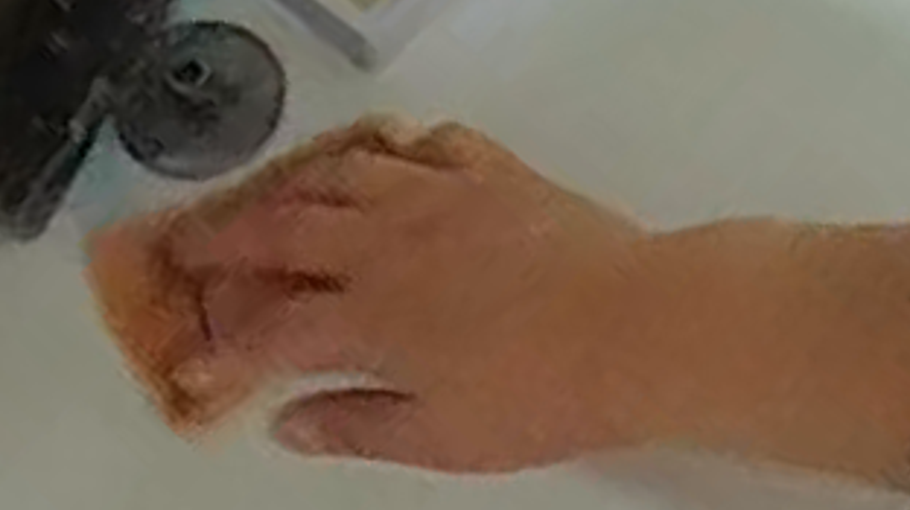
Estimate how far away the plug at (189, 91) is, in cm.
54.1
